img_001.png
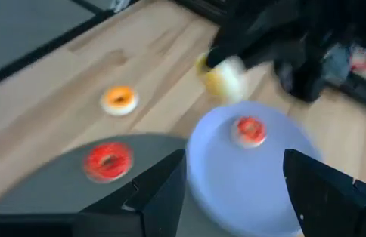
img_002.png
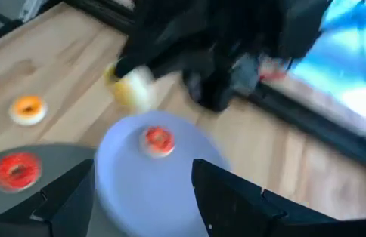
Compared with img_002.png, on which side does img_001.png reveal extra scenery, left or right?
Left.
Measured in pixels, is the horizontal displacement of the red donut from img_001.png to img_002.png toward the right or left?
Left.
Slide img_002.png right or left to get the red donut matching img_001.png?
Right.
